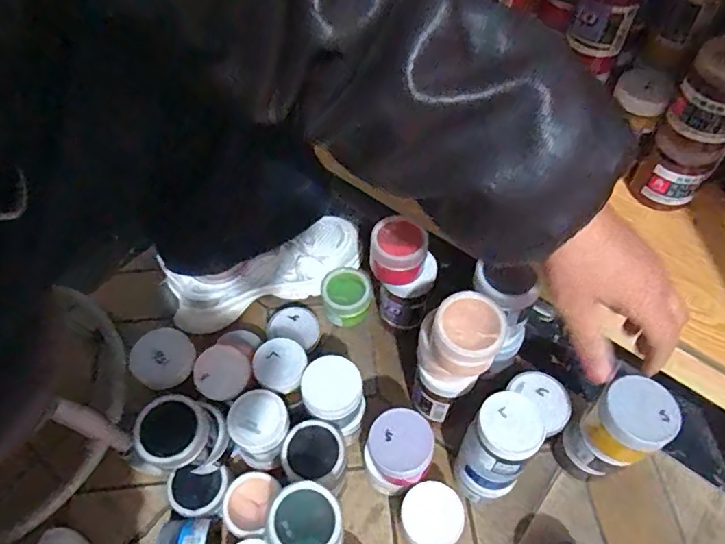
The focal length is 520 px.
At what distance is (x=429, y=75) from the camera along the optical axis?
0.273m

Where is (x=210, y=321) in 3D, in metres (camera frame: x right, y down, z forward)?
(-0.191, 0.062, 0.652)

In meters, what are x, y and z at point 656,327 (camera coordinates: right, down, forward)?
(0.192, 0.037, 0.341)

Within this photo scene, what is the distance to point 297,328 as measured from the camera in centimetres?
61.3

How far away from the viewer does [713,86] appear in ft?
1.588

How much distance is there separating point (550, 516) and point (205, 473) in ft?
1.156

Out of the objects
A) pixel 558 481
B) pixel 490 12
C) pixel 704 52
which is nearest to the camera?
pixel 490 12

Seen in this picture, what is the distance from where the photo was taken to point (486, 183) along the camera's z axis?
11.42 inches

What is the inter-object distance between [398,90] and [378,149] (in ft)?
0.143

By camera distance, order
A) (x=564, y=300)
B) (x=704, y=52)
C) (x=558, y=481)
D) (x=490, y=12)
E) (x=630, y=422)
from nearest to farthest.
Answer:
(x=490, y=12)
(x=564, y=300)
(x=630, y=422)
(x=704, y=52)
(x=558, y=481)

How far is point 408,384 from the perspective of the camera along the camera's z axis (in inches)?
24.71

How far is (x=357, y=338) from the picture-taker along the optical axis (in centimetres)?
65.7

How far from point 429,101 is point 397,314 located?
0.370m

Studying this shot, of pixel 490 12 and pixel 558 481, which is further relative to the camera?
pixel 558 481

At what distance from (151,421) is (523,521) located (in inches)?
15.28

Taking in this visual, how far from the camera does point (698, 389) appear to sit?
507mm

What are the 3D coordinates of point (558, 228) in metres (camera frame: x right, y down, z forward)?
(0.111, -0.025, 0.294)

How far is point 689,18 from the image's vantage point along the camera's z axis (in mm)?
527

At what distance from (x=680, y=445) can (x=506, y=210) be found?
455 mm

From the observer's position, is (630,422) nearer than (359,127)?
No

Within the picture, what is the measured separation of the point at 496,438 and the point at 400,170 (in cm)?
24.9

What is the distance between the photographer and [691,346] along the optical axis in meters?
0.514
